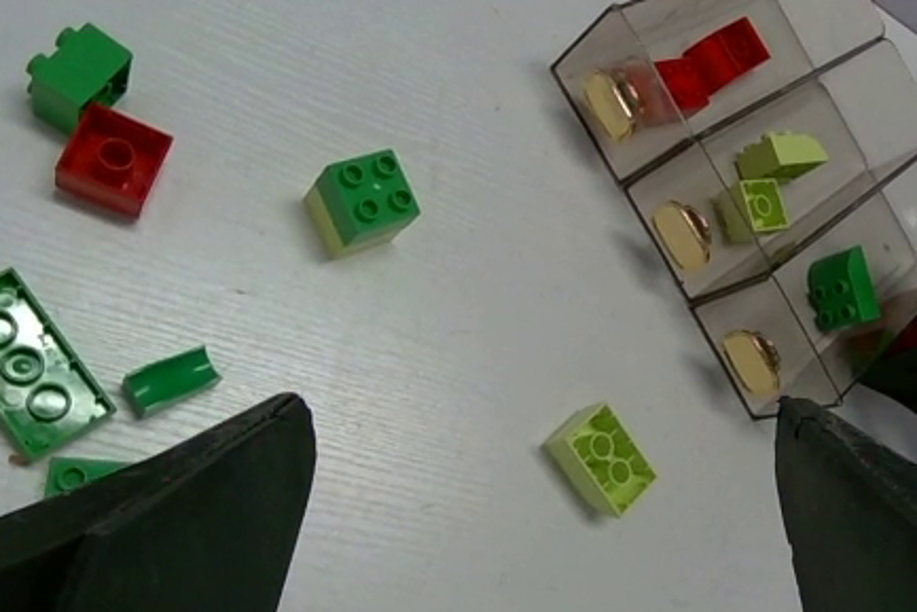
Which direction and how far sideways to align the fingertips with the pale green lego located at (594,450) (centimeters)?
1.6 cm right.
From fingertips to the red lego located at (113,155), what's the distance (centimeters)?
Approximately 25.8 cm.
Does the TCP fall short of the pale green lego located at (594,450) after 30 cm along its heading?
No.
